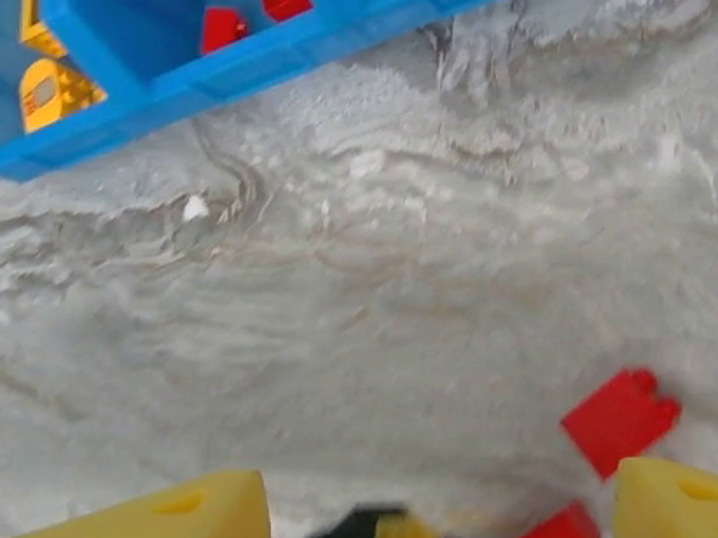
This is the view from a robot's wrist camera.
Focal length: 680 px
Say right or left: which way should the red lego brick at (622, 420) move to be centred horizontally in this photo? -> Left
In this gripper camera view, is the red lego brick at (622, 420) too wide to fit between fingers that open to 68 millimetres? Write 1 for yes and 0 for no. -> 0
